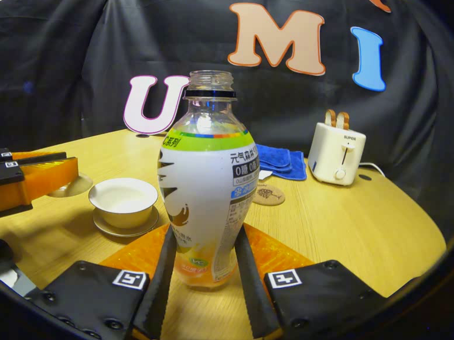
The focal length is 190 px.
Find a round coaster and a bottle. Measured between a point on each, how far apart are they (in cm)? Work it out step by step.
Round coaster: at (269, 196), depth ≈ 35.6 cm
Bottle: at (209, 164), depth ≈ 8.3 cm
Difference in the image plane ≈ 16.8 cm
Depth difference = 35.6 - 8.3 = 27.3 cm
Straight-line distance = √(difference in the image plane² + depth difference²) = √(16.8² + 27.3²) = 32.1 cm
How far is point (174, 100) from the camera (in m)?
0.716
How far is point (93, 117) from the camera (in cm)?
83.2
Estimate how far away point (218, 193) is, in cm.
8.4
